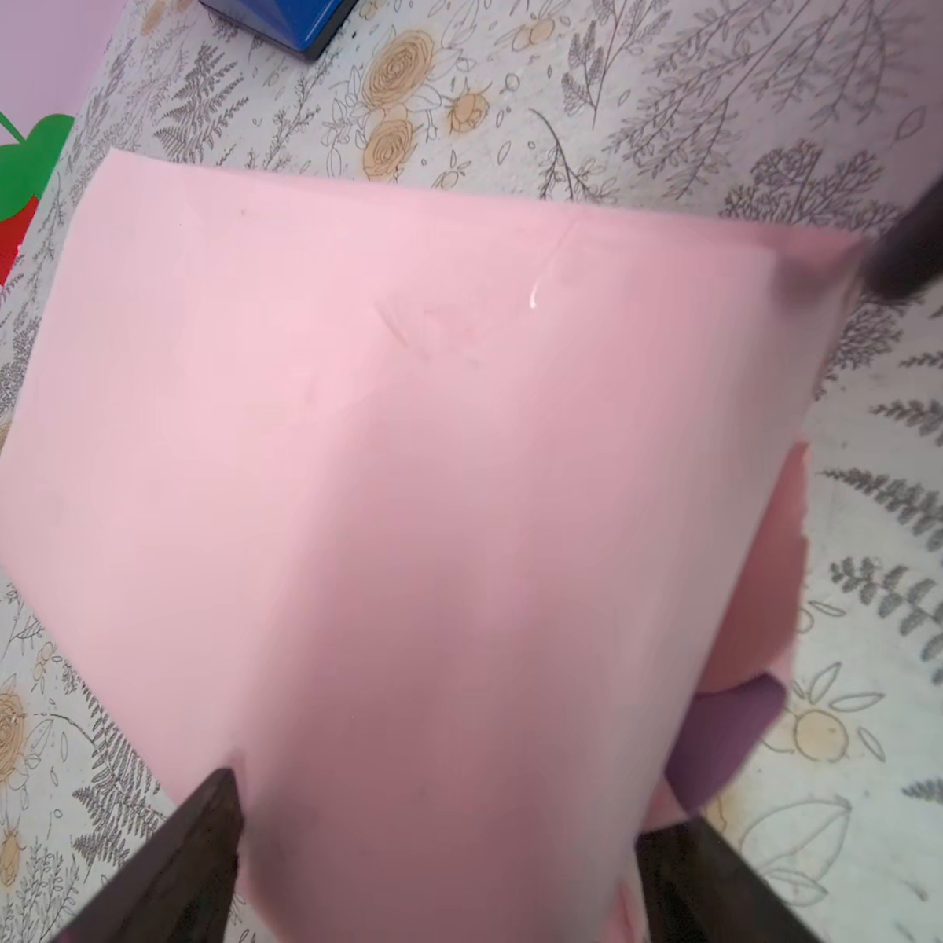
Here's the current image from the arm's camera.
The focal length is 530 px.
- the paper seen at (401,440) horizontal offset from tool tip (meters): 0.006 to the left
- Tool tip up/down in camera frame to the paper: up
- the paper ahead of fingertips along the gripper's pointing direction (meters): 0.022
